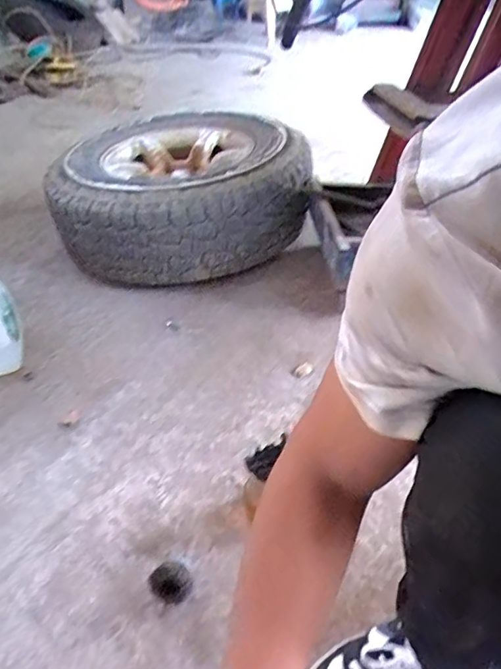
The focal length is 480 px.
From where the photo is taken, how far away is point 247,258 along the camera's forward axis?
1190mm

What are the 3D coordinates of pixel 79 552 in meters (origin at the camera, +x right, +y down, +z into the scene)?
(-0.246, 0.312, 0.696)

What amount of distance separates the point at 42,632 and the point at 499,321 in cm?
67.5

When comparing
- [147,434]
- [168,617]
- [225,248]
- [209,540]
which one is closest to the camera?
[168,617]

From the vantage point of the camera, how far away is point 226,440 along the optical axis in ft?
2.704

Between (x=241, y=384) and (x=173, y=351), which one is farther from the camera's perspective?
(x=173, y=351)

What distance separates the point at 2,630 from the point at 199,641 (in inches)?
10.22

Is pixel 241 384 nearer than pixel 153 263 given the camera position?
Yes

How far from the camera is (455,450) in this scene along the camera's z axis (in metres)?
0.244

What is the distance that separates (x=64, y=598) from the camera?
64.2cm

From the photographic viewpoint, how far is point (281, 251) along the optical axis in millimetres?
1246

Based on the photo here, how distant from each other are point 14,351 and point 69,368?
0.395 ft

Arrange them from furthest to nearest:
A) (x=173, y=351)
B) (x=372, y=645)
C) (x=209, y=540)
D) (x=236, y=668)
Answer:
(x=173, y=351) → (x=209, y=540) → (x=372, y=645) → (x=236, y=668)

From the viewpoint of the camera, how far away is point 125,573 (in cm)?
66.1

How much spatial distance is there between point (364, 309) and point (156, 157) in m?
1.322

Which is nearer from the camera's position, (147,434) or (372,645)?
(372,645)

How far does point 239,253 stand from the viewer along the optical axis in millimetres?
1158

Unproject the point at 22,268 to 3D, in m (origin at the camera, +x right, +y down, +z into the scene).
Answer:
(-0.667, -0.191, 1.415)

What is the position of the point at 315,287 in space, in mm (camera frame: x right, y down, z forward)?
(155, -112, 1157)

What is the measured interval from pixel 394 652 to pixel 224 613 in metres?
0.220

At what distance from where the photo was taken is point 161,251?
44.43 inches

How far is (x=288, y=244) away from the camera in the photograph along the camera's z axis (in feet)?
4.119

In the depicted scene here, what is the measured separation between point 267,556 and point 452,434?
19.1 centimetres
